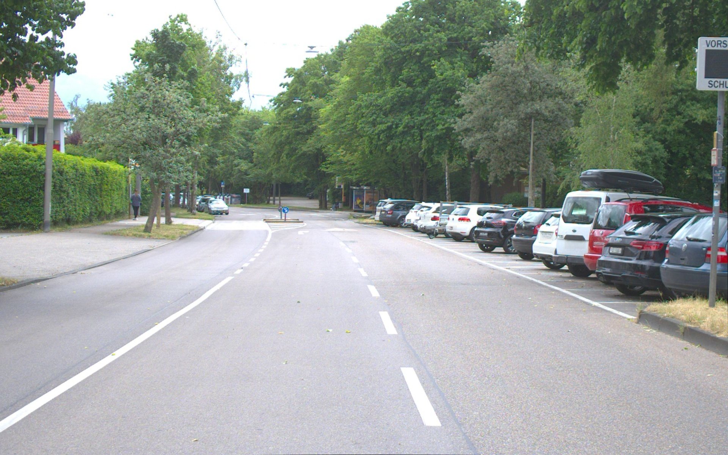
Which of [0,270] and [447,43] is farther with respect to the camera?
[447,43]

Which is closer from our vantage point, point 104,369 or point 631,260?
point 104,369

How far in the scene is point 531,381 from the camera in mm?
10848

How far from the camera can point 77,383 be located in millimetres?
10604

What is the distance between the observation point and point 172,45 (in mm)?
54248

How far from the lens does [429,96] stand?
71225mm

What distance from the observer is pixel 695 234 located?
19.1 m

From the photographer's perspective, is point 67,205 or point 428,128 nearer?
point 67,205

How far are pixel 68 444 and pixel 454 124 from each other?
61.7 meters

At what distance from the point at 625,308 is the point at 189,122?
33208 millimetres

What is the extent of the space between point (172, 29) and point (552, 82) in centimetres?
1707

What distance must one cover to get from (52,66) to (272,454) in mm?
17018

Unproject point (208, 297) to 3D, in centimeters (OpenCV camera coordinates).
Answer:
(-231, 113, 1965)

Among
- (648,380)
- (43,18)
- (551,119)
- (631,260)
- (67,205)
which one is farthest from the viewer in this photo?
(551,119)

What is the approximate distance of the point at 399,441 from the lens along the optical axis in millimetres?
8193

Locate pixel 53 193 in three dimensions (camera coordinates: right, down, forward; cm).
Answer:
(-1123, -107, 4740)

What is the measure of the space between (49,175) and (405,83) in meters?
30.6

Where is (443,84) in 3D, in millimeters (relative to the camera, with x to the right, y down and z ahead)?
(4449, -7474, 70733)

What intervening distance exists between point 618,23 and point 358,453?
1634cm

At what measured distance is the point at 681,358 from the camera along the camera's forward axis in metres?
12.6

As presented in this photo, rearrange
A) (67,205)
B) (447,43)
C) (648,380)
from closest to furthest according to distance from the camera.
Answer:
(648,380), (67,205), (447,43)

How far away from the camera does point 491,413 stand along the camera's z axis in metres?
9.20

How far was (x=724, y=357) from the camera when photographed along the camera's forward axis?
1271 centimetres
